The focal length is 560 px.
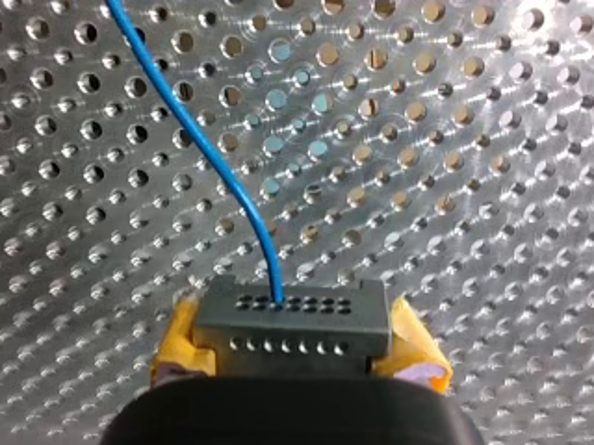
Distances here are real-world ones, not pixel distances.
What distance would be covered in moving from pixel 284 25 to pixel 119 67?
0.072 m

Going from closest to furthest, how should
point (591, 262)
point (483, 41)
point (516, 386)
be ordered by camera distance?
point (483, 41) < point (591, 262) < point (516, 386)

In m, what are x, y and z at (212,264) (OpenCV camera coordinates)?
(-0.041, 0.020, 0.270)

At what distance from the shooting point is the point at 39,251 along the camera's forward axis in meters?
0.269

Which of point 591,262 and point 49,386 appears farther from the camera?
point 49,386

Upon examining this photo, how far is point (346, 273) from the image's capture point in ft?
0.900

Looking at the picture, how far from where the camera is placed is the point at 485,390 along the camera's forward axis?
0.295m

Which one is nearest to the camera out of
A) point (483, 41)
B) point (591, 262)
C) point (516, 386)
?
point (483, 41)

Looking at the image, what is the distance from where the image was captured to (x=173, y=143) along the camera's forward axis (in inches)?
9.83

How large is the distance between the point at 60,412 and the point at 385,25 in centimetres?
25.9

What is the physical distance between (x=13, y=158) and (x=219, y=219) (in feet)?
0.317

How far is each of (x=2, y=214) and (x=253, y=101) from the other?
0.131 metres

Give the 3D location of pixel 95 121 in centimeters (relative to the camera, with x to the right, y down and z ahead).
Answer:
(-8.9, -4.5, 24.8)

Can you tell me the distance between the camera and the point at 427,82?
240mm

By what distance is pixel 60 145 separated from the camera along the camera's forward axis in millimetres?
250

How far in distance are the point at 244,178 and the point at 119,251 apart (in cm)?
7.2

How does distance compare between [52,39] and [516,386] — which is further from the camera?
[516,386]

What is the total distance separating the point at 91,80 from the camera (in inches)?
9.62

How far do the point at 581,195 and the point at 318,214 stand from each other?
119mm

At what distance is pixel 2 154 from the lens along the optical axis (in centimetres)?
25.2

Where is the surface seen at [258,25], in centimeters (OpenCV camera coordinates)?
(-1.6, -8.1, 23.3)

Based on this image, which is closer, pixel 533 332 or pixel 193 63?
pixel 193 63

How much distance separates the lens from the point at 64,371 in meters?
0.293
